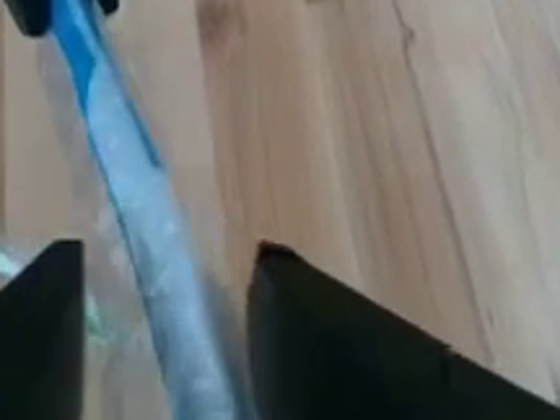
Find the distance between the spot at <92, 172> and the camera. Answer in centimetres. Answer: Maybe 32.7 centimetres.
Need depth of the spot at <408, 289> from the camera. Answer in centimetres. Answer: It's 29.7 centimetres away.
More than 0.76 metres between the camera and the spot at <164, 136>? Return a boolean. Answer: False
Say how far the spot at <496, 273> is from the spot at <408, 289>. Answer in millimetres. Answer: roughly 28 millimetres
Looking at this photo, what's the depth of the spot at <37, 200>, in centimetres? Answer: That's 32.7 centimetres.
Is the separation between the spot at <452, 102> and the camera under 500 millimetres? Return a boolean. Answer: True
